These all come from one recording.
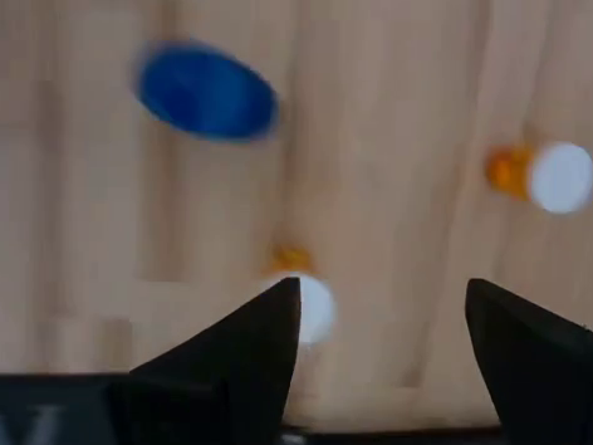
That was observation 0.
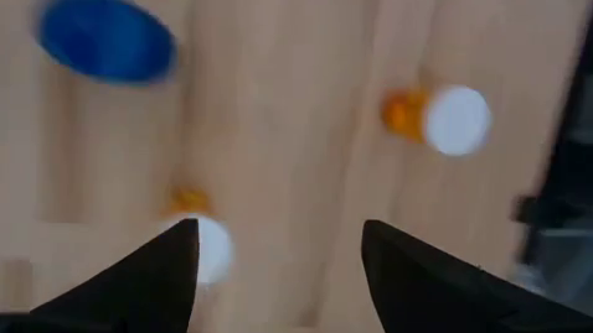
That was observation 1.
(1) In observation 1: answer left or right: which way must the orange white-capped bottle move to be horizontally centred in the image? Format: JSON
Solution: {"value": "left"}
